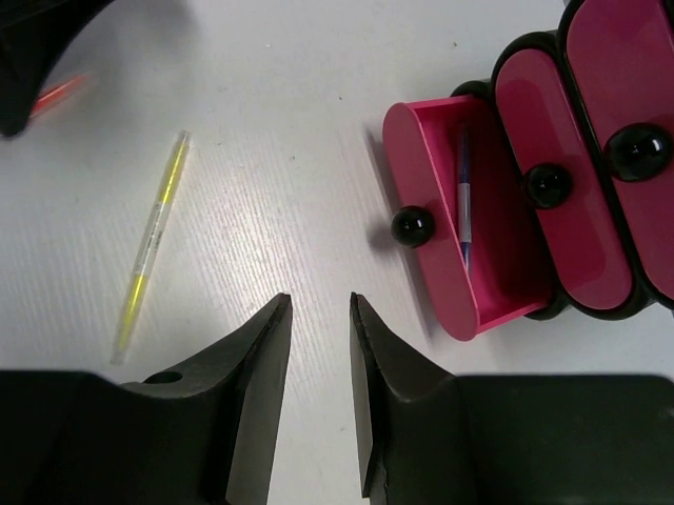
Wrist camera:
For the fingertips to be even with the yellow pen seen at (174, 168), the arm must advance 138 millimetres.
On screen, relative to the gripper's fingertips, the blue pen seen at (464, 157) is higher.
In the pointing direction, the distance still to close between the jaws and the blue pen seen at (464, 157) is 195 millimetres.
